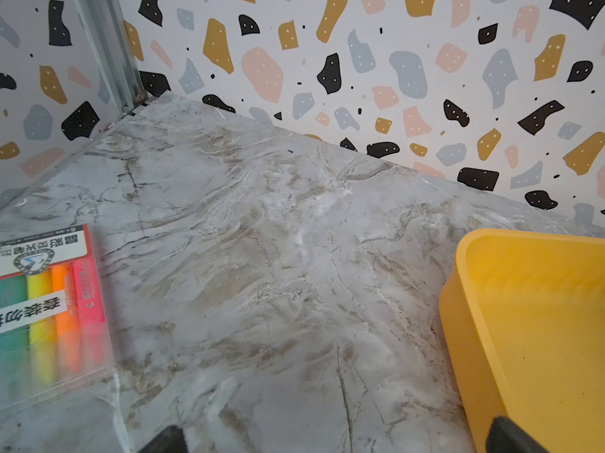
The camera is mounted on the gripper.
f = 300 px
Operator: Relative to my gripper, is the rainbow highlighter packet @ (26, 346) on the left or the right? Tell me briefly.
Robot: The rainbow highlighter packet @ (26, 346) is positioned to the gripper's left.
